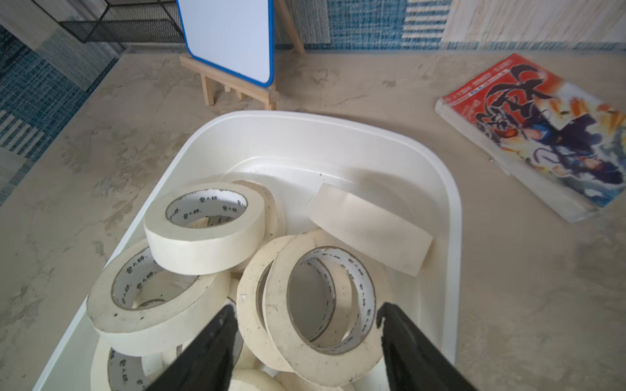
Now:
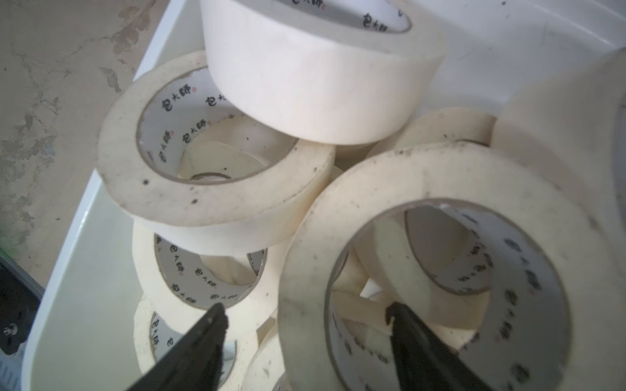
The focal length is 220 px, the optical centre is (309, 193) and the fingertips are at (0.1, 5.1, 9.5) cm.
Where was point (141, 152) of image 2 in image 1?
[113, 300]
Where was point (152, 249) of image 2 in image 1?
[105, 365]
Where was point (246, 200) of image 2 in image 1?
[169, 310]
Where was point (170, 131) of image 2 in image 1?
[129, 284]
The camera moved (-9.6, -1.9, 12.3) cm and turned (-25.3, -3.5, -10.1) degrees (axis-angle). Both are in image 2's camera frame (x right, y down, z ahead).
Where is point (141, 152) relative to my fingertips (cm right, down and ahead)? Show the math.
Same point in image 1: (113, 300)
Lens distortion: small, but non-square pixels can throw off triangulation
Depth ≈ 10.0 cm
Right of the camera ≈ -7.6 cm
Down from the camera ≈ -1.7 cm
From the fingertips = (right, down, depth) - fingertips = (-7.6, -1.7, 10.0) - (0.1, 5.1, 9.5) = (-7.7, -6.8, 0.5) cm
Between the fingers? no
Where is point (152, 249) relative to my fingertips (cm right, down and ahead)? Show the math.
Same point in image 1: (105, 365)
Lens distortion: small, but non-square pixels can throw off triangulation
Depth ≈ 14.9 cm
Right of the camera ≈ -10.7 cm
Down from the camera ≈ 3.5 cm
From the fingertips = (right, down, depth) - fingertips = (-10.7, 3.5, 14.9) - (0.1, 5.1, 9.5) = (-10.8, -1.6, 5.4) cm
Between the fingers? no
